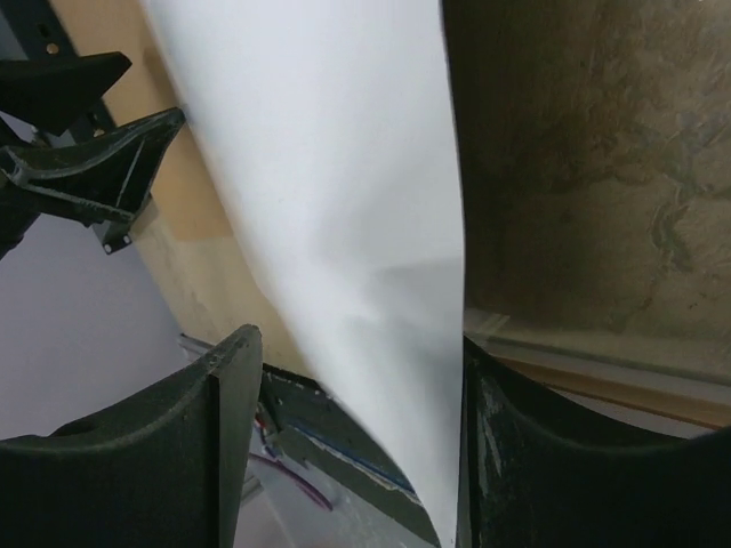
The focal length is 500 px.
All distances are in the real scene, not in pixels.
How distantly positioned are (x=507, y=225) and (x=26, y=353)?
81.1 centimetres

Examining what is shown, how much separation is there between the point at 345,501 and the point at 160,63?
412 mm

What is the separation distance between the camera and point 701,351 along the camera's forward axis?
13.2 centimetres

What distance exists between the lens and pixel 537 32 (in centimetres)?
12.7

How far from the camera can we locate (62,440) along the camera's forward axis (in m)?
0.061

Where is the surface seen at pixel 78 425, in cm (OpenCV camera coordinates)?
(-4.5, 2.4, 7.6)

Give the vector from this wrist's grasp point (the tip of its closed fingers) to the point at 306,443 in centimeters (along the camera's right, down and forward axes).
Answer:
(-5.3, 15.1, 34.0)

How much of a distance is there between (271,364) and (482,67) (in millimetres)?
395

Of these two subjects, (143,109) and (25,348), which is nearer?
(143,109)

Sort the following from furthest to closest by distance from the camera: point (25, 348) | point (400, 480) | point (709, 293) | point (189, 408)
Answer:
1. point (25, 348)
2. point (400, 480)
3. point (709, 293)
4. point (189, 408)

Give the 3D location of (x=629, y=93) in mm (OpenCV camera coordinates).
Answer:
(61, -42, 116)

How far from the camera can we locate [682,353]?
0.449ft

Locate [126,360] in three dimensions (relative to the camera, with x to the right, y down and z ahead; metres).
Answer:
(-0.398, 0.143, 0.808)

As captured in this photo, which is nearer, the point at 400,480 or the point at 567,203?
the point at 567,203

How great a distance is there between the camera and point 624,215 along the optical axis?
13.2 centimetres

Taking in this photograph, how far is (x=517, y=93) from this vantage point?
0.456ft

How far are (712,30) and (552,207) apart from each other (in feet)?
0.190

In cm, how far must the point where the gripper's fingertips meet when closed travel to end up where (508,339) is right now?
7.3

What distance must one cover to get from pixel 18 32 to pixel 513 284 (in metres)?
0.548

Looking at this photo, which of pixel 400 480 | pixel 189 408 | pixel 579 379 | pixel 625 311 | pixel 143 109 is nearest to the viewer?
pixel 189 408

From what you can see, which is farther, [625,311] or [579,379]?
[579,379]

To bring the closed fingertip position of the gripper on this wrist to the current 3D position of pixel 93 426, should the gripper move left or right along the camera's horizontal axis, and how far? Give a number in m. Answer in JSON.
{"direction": "left", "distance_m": 0.035}

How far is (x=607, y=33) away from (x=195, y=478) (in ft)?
0.415

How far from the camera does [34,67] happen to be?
308 mm

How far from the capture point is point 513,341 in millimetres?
189

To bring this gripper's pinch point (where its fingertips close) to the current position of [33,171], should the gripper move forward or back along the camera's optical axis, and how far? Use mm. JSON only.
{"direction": "forward", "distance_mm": 102}

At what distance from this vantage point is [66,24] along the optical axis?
46.0 centimetres
